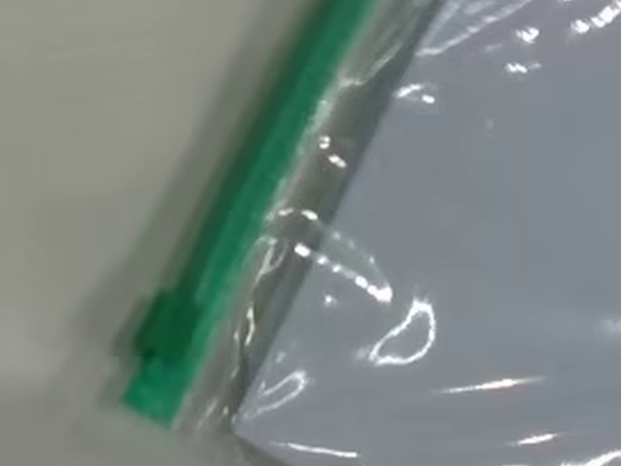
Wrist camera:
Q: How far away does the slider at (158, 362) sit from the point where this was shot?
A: Around 22.9 cm.
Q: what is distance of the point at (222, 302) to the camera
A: Around 23.5 cm.
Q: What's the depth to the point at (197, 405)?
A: Around 23.3 cm.
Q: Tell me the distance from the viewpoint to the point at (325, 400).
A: Around 24.0 cm.
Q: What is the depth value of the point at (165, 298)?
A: Around 23.2 cm.
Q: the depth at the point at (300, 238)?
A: Around 24.2 cm.
